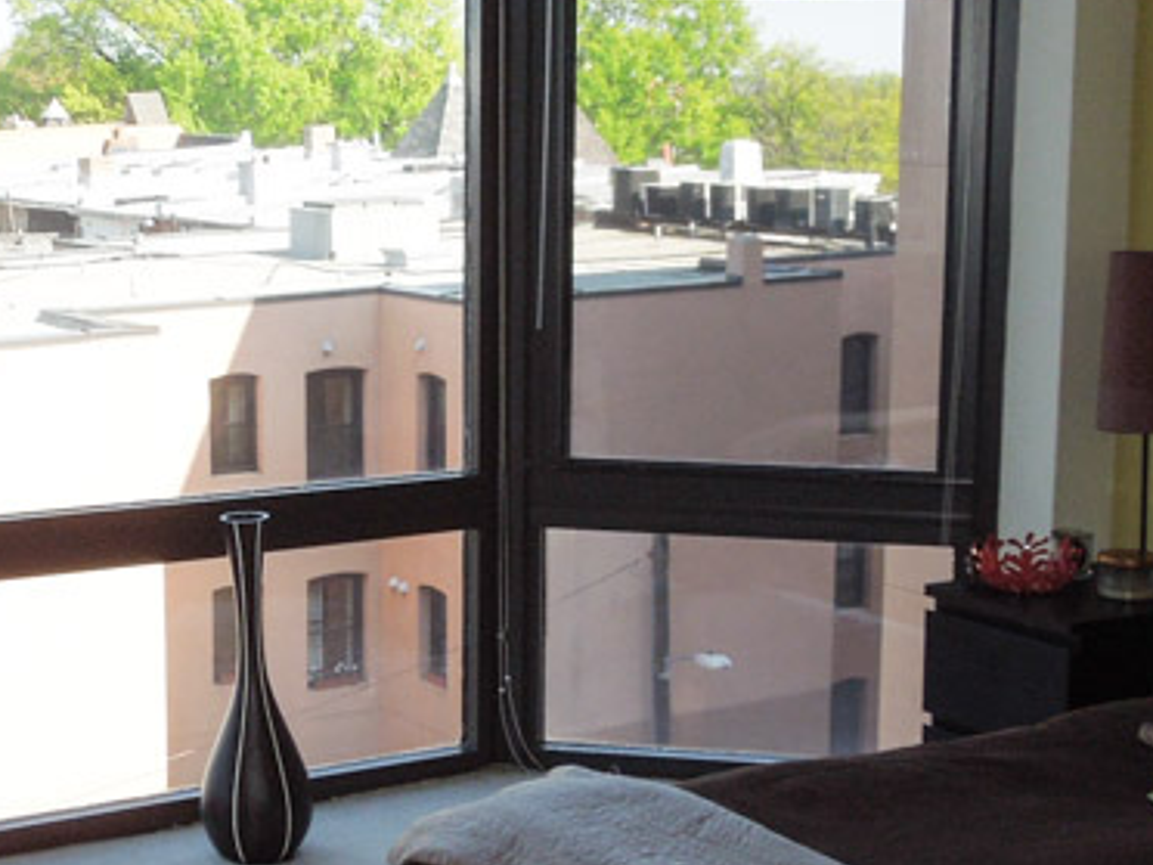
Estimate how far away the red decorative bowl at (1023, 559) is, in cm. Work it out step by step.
Edge pixels: (969, 568), (1090, 560)
Physical size ≈ 23.5 cm
Size in pixels = √((1090 - 969)² + (568 - 560)²) = 121 px
Focal length ≈ 2250 px
Distance = focal length × physical size / size in pixels = 2250 × 23.5 / 121 = 437.0 cm
